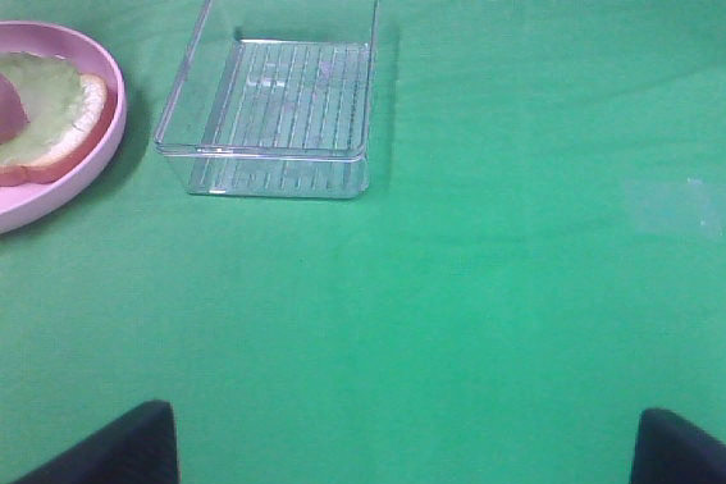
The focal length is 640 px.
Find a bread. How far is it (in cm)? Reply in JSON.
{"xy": [86, 128], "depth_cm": 43.4}
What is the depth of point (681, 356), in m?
0.36
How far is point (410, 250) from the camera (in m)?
0.41
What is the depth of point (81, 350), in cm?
36.6
